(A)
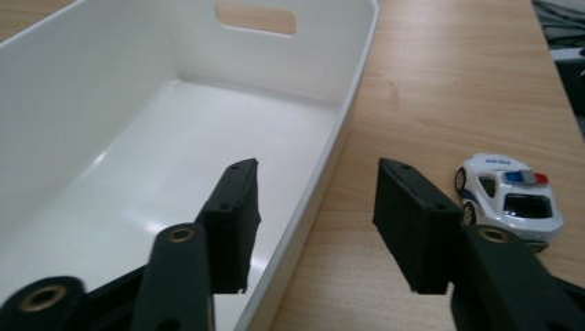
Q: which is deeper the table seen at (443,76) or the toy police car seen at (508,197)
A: the table
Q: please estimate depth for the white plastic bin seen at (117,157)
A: 24.5 cm
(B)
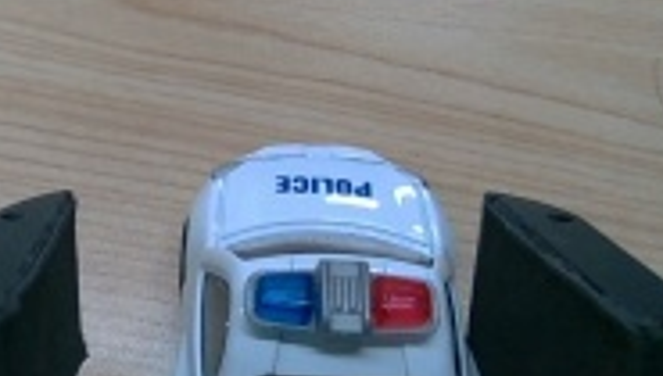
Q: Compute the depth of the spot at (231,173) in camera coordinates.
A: 12.1 cm
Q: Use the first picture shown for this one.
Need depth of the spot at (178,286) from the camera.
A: 5.4 cm
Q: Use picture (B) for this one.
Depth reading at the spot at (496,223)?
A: 9.3 cm
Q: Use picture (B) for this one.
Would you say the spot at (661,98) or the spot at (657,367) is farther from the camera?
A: the spot at (661,98)
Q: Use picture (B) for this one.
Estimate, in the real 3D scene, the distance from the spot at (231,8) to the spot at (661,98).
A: 8.6 cm
